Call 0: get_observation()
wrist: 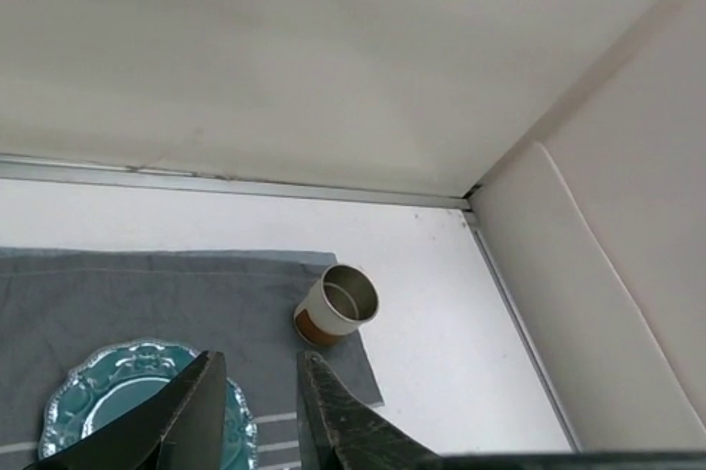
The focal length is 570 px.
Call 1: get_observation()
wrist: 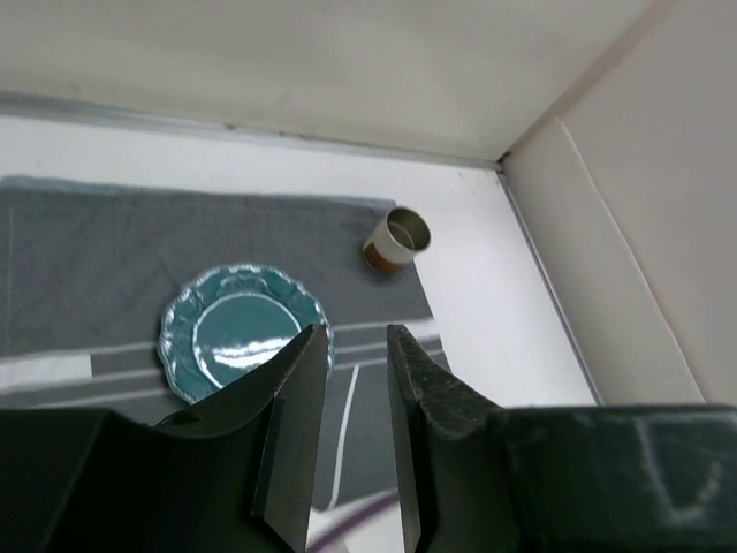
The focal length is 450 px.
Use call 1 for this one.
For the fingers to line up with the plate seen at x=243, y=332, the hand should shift 14.8 cm left.
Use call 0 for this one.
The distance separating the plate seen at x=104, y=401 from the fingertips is 43.1 cm.
